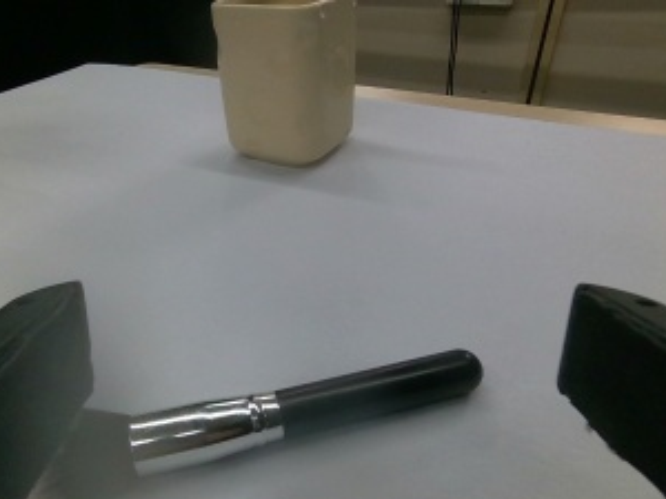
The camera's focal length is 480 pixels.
Compared with the cup seen at x=285, y=38, the brush handle seen at x=354, y=398 is, in distance from the camera, closer.
Vertical direction in the photo, the brush handle seen at x=354, y=398 to the cup seen at x=285, y=38: up.
